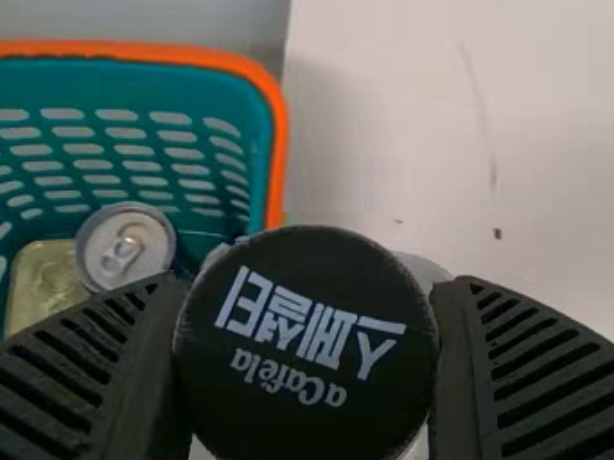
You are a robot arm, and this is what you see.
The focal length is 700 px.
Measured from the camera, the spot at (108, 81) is 16.1 inches away.
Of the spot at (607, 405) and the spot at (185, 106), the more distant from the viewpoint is the spot at (185, 106).
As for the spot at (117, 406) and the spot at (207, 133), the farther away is the spot at (207, 133).
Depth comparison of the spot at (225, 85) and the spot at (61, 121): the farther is the spot at (61, 121).
